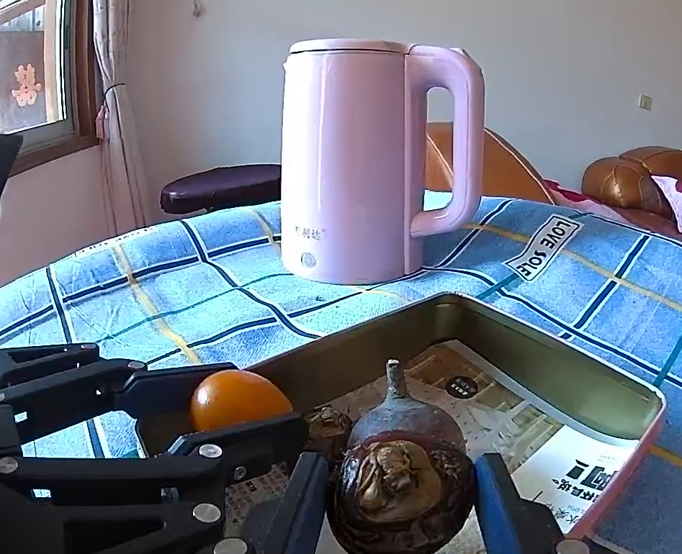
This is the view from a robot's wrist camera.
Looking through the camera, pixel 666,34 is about 1.87 m away.
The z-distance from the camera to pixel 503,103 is 2.13 m.
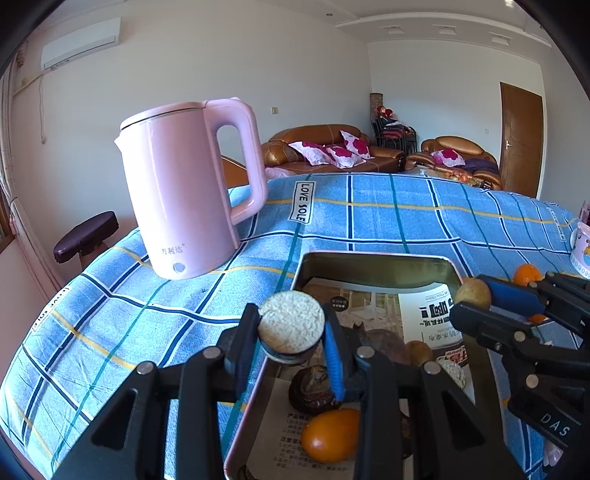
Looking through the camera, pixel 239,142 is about 2.19 m away.
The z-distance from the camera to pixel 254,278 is 0.25 m.
